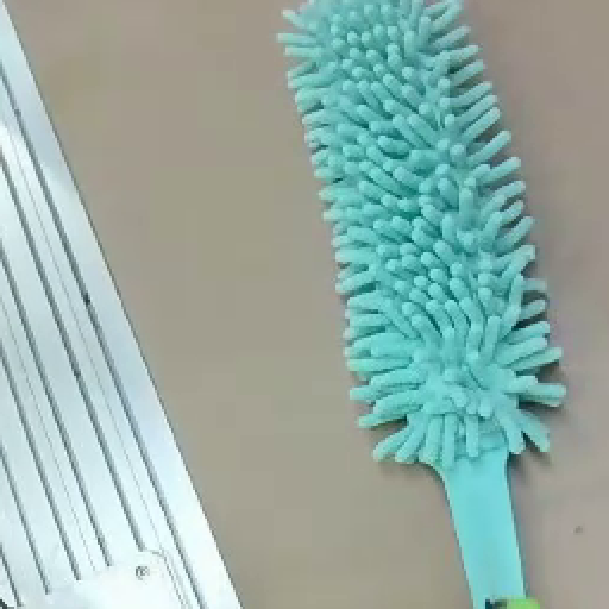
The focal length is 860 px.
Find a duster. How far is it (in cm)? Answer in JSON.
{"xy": [424, 217], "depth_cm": 43.9}
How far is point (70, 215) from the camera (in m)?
0.73
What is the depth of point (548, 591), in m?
0.41
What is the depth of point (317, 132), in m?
0.48
